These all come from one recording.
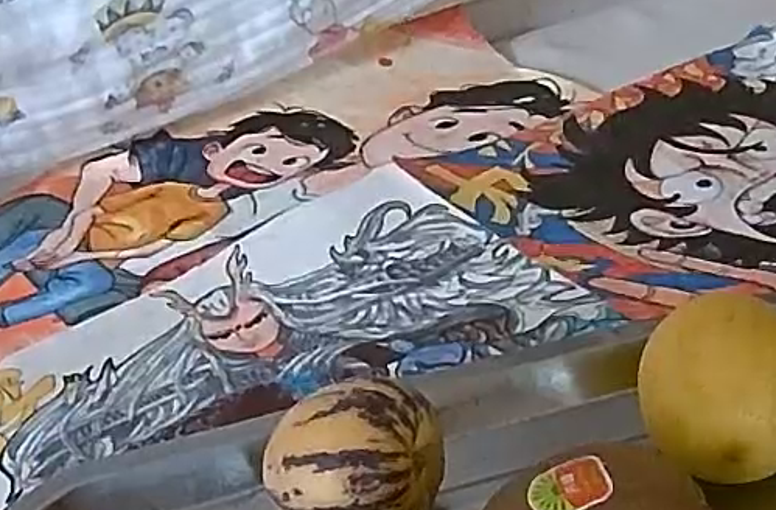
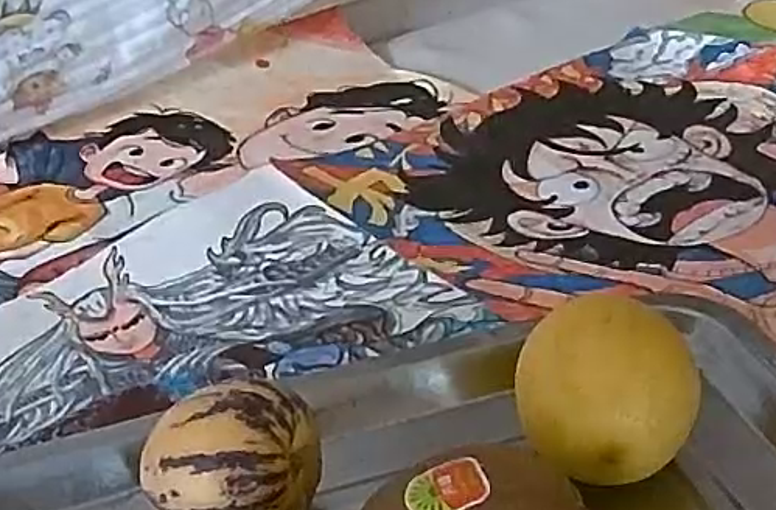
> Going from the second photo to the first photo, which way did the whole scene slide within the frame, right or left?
right
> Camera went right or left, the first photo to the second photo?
right
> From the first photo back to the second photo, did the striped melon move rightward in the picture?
no
